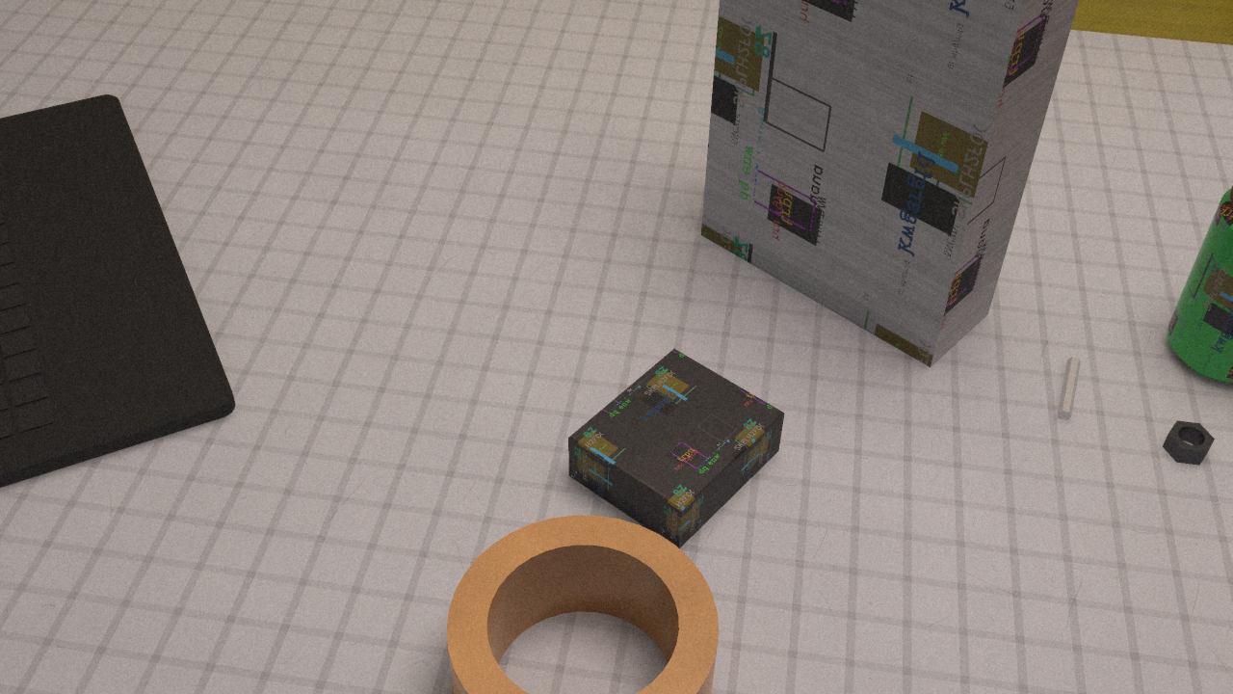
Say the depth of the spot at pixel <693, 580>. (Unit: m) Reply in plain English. Roughly 0.533 m.
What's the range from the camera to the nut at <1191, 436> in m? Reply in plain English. Somewhere near 0.655 m.
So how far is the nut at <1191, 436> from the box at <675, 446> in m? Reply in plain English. It's about 0.264 m.
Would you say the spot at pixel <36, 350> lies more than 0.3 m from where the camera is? Yes
